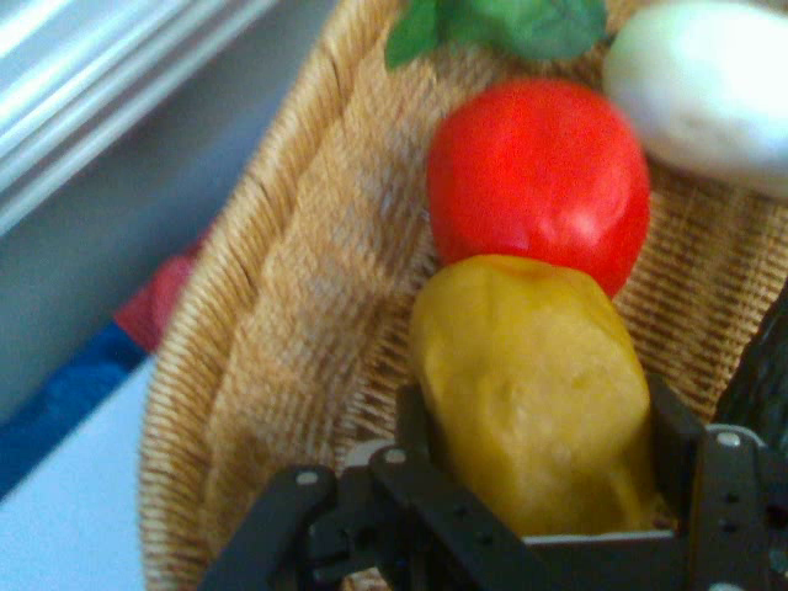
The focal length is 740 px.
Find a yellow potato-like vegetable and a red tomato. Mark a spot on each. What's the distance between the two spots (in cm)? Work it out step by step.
Yellow potato-like vegetable: at (534, 388), depth: about 15.6 cm
Red tomato: at (537, 171), depth: about 22.1 cm
Offset across the image: about 5.8 cm
Depth offset = 22.1 - 15.6 = 6.5 cm
Distance = sqrt(offset across the image^2 + depth offset^2) = sqrt(5.8^2 + 6.5^2) = 8.7 cm
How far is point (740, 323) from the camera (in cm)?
27.6
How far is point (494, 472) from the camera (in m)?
0.150
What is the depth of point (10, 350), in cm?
52.5
